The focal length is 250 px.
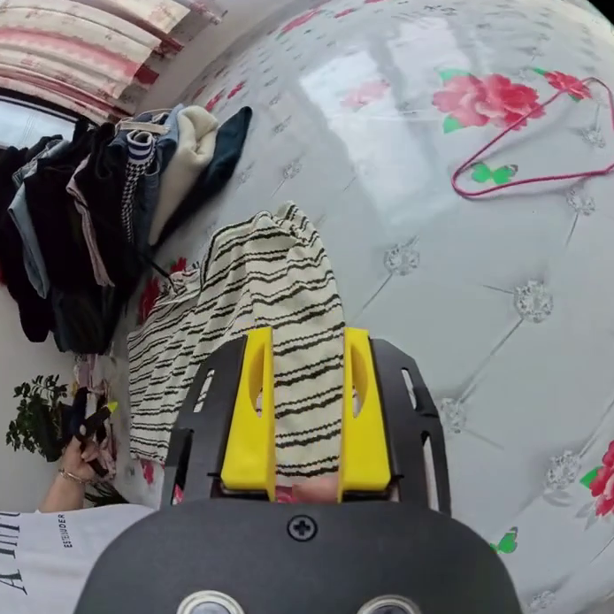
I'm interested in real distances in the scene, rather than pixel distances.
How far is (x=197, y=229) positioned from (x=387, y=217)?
0.391 m

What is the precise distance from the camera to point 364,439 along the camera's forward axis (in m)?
0.065

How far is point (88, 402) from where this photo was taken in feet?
1.980

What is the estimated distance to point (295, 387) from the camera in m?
0.219

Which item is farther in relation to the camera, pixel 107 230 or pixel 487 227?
pixel 107 230

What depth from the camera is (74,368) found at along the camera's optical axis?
1.001m

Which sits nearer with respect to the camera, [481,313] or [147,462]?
[481,313]

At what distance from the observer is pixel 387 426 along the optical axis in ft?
0.223

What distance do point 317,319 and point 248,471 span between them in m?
0.187

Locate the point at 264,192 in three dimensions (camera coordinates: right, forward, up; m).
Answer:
(-0.064, 0.367, 0.181)

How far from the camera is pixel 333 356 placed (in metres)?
0.221

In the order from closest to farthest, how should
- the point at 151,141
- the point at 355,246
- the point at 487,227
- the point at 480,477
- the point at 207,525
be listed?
the point at 207,525
the point at 480,477
the point at 487,227
the point at 355,246
the point at 151,141

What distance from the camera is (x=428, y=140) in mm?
231

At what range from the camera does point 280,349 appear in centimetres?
23.4

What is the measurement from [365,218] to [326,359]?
15.2cm

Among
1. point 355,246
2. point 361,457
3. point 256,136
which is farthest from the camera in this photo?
point 256,136

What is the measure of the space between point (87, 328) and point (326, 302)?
84.6 cm

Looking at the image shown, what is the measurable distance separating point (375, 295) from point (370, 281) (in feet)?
0.048

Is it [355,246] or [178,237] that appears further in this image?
[178,237]

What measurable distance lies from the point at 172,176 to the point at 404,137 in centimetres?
42.5

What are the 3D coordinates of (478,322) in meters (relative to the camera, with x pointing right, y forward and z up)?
(0.136, 0.171, -0.009)

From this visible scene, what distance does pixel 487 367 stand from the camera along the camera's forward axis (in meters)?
0.158

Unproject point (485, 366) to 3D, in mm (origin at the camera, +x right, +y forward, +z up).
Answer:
(138, 159, -42)
